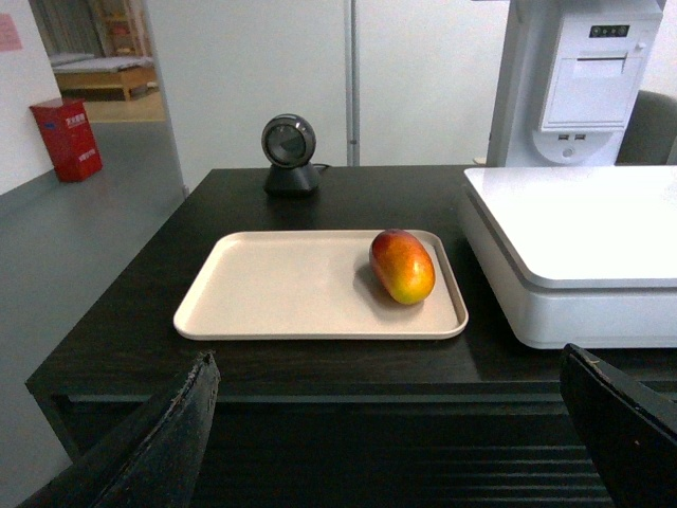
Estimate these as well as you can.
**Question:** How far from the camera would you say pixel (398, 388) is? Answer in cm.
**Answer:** 37 cm

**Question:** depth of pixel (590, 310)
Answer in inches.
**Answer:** 14 in

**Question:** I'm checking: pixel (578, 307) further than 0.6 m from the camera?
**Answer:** nope

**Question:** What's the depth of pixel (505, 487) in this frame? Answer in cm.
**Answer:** 42 cm

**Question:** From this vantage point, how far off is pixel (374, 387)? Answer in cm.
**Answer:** 37 cm

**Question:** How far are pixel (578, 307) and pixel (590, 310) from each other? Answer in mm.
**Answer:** 12 mm

